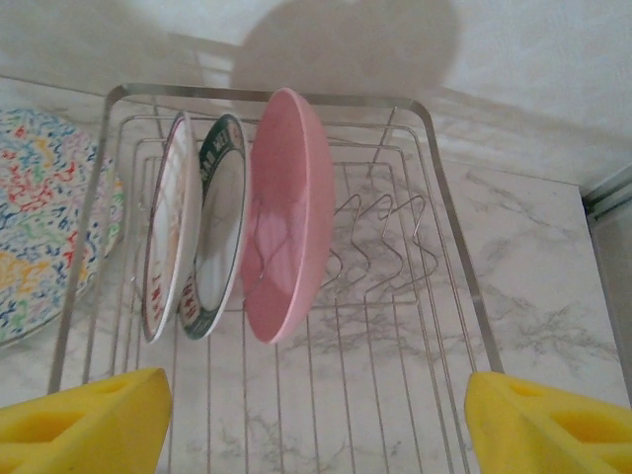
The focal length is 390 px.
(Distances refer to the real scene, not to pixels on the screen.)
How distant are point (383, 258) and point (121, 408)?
38.7 cm

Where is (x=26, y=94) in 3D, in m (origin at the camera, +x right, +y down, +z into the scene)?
(-0.337, -0.170, 0.448)

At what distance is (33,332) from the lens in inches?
13.25

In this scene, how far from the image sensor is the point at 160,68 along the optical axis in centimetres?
42.2

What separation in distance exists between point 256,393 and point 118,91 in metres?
0.298

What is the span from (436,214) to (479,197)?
7.5 cm

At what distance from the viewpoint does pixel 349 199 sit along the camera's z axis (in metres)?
0.459

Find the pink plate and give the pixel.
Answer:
[288, 212]

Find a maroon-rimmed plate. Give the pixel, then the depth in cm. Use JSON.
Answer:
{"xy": [162, 231], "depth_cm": 37.1}

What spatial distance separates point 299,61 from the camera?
0.397 m

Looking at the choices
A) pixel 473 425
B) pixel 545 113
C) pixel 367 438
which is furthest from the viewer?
pixel 545 113

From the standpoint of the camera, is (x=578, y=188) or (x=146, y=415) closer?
(x=146, y=415)

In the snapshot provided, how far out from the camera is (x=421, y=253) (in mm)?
450

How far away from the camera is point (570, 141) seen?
0.467m

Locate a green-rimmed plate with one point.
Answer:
[219,231]

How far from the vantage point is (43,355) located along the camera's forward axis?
1.124ft

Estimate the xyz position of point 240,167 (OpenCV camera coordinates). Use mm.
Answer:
(-55, -53, 283)

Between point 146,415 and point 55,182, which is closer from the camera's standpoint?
point 146,415

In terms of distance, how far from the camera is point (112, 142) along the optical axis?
441 millimetres

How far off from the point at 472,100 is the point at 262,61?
0.231 m
